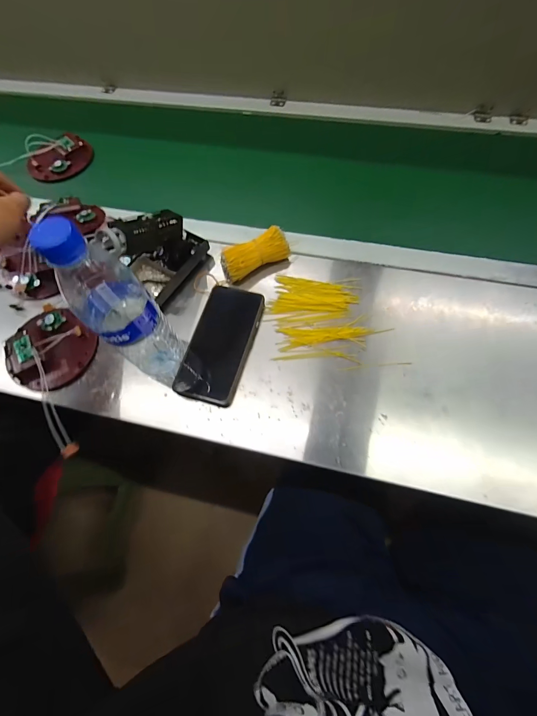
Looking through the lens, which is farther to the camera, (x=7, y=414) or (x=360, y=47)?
(x=360, y=47)

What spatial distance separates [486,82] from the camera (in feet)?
2.287

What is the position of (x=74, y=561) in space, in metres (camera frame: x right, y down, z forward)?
(-0.514, 0.539, 0.837)

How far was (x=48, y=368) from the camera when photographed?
421 mm

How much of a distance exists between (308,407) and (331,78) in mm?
1007

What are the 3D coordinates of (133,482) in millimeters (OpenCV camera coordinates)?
(-406, 375, 954)

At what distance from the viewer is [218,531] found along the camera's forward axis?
985 mm

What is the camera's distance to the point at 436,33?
72.7cm

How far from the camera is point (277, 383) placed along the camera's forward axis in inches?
16.03

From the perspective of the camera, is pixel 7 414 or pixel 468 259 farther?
pixel 7 414

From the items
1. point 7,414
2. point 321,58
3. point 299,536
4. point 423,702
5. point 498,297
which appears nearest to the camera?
point 423,702

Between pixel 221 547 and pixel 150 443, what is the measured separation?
0.388 metres

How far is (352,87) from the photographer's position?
2.940 ft

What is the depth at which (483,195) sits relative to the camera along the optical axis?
65.0 cm

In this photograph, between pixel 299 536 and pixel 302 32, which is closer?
pixel 299 536

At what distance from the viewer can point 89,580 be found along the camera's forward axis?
845 millimetres

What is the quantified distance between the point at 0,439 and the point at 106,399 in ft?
0.942

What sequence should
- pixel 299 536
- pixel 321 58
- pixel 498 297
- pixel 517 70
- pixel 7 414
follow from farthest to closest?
pixel 321 58, pixel 517 70, pixel 7 414, pixel 299 536, pixel 498 297

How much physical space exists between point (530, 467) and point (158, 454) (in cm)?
91.9

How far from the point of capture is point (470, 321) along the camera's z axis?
1.400 ft

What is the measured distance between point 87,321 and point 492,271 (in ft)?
1.757

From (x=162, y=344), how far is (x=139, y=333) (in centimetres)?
11.2

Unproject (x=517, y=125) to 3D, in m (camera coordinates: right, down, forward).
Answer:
(0.472, -0.441, 0.600)
